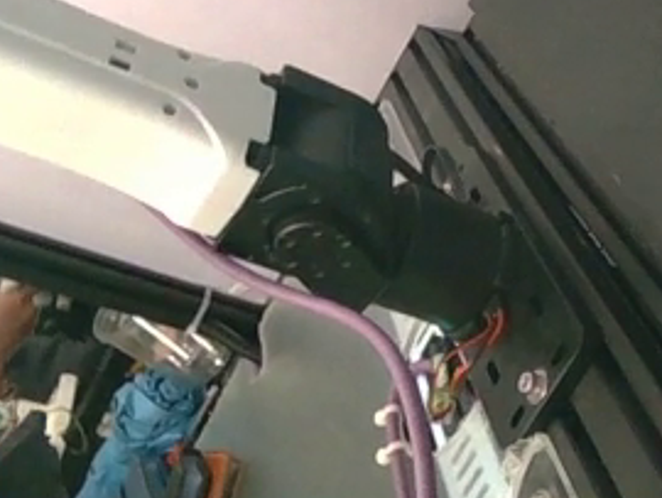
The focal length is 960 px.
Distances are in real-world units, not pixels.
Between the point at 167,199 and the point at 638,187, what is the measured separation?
0.204 m

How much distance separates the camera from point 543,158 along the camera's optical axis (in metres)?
0.506

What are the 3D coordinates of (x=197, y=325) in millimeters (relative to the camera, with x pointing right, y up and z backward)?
(-106, -60, -822)

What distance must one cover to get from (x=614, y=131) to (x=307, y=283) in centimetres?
16.2

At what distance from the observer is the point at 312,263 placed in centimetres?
42.9

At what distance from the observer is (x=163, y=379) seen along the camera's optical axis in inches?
35.68

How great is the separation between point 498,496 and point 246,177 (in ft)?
0.585

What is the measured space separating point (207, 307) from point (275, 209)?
421mm

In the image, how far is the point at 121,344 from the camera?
0.886m

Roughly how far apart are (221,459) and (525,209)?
37.6cm

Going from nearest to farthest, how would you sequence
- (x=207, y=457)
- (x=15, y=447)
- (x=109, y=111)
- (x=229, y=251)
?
(x=15, y=447) → (x=109, y=111) → (x=229, y=251) → (x=207, y=457)

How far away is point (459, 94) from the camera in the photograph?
0.614 metres

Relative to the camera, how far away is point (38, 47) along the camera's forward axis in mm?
383

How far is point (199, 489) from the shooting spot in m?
0.757

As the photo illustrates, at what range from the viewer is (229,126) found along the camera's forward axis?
40.3 centimetres

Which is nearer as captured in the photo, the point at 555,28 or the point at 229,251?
the point at 229,251

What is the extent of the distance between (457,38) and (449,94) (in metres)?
0.081

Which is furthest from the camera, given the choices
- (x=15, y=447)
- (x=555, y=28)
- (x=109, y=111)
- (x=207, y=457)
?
(x=207, y=457)

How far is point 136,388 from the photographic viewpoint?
0.918m

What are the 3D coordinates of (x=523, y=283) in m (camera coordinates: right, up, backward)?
(0.091, -0.016, -0.450)

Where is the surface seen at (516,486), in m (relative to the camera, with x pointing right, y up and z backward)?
(0.080, -0.102, -0.418)

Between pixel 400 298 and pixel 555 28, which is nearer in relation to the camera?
pixel 400 298

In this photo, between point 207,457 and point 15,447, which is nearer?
point 15,447
